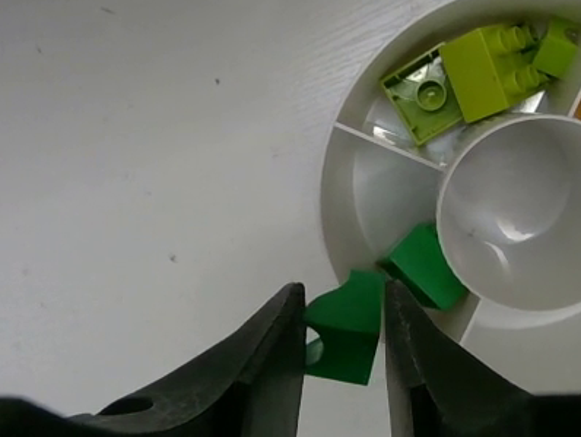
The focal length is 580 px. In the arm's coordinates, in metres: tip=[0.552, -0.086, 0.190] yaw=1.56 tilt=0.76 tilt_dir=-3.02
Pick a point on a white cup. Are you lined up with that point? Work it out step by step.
White cup: at (542, 196)
Spot straight below the gripper: (353, 280)
Offset right in the picture ≈ 0.070 m
Offset up in the picture ≈ 0.015 m
Picture right, in the arm's axes = (cos(yaw), sin(yaw)) = (cos(1.56), sin(1.56)) = (0.011, 1.000)
Picture up, in the arm's axes = (-sin(yaw), cos(yaw)) = (-1.000, 0.011)
Move = offset right · picture right + offset up · picture up = 0.070 · (0.011, 1.000) + 0.015 · (-1.000, 0.011) = (-0.014, 0.070) m
New position = tip + move = (0.552, -0.086) + (-0.014, 0.070) = (0.538, -0.016) m
Distance to move = √((-0.014)² + 0.070²) = 0.071 m
Lined up (within 0.02 m)? 0.071 ≥ 0.02, so no
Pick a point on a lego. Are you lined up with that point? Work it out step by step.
Lego: at (415, 262)
Spot straight below the gripper: (353, 280)
Offset right in the picture ≈ 0.014 m
Offset up in the picture ≈ -0.008 m (measured in the arm's xy plane; from this camera angle, the point appears above the landing spot)
Picture right, in the arm's axes = (cos(yaw), sin(yaw)) = (cos(1.56), sin(1.56)) = (0.011, 1.000)
Picture up, in the arm's axes = (-sin(yaw), cos(yaw)) = (-1.000, 0.011)
Move = offset right · picture right + offset up · picture up = 0.014 · (0.011, 1.000) + (-0.008) · (-1.000, 0.011) = (0.008, 0.014) m
New position = tip + move = (0.552, -0.086) + (0.008, 0.014) = (0.560, -0.072) m
Distance to move = √(0.008² + 0.014²) = 0.016 m
Lined up (within 0.02 m)? 0.016 < 0.02, so yes
